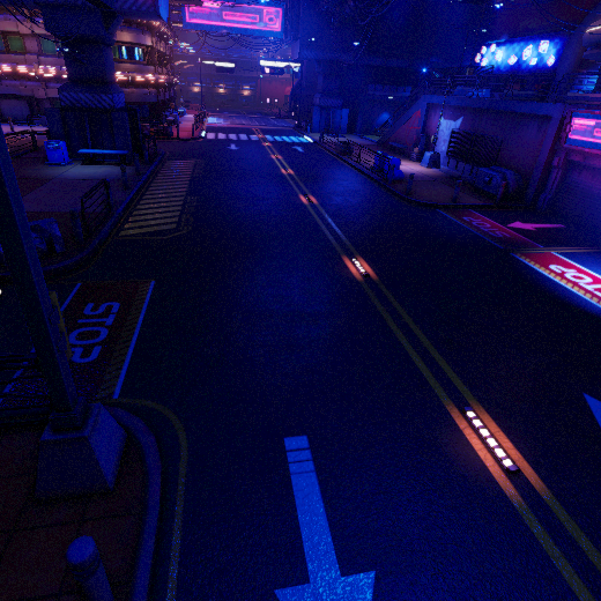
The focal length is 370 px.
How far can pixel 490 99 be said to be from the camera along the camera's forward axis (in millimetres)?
20515

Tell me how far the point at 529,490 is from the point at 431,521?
63.5 inches

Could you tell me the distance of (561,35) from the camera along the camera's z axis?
29578 millimetres

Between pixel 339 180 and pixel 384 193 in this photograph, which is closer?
pixel 384 193

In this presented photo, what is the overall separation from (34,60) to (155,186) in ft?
78.4

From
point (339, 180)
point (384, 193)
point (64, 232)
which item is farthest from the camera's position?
point (339, 180)

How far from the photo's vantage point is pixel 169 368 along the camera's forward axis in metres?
6.96

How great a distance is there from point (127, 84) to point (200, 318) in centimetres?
3370

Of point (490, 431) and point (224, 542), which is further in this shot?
point (490, 431)

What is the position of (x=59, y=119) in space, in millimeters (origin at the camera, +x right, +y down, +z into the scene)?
(-13044, -9827, 19302)

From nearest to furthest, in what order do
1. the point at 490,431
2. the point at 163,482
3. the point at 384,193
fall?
the point at 163,482
the point at 490,431
the point at 384,193

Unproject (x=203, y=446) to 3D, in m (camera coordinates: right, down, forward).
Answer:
(-1.42, 2.13, 5.60)

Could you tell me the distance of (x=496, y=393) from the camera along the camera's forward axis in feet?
22.9

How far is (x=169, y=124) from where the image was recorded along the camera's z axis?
3881 centimetres

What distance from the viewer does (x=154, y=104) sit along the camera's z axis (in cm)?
3525

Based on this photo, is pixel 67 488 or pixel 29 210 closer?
pixel 67 488

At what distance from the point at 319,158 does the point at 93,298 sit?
22.4 m

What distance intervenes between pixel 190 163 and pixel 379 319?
18.9m

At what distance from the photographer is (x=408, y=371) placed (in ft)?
24.1

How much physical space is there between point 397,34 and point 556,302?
39520 mm

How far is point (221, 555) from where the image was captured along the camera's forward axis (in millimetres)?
4422

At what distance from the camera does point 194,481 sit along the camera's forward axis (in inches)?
202

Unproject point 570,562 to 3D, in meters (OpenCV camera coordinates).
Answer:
(3.20, 3.09, 4.63)
